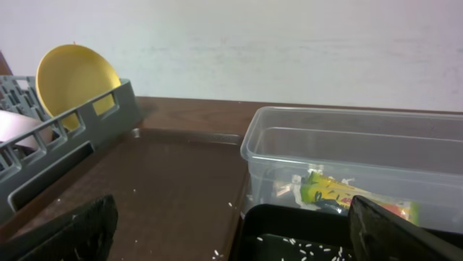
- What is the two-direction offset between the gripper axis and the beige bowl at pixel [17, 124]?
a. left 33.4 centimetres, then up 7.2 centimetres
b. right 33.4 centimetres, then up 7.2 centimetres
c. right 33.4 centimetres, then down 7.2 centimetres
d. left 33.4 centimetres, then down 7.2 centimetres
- d.
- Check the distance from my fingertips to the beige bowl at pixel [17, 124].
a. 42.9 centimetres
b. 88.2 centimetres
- a.
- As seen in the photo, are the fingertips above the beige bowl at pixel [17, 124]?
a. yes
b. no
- b.
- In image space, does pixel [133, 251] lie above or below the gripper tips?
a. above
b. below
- b.
